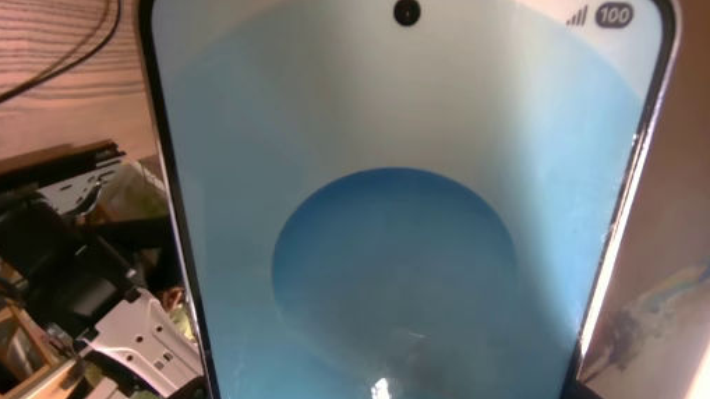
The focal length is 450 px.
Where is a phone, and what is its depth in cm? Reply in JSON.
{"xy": [403, 127], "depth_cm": 6.6}
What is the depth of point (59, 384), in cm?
137.8
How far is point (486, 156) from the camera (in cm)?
6.7
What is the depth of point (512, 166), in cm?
6.7
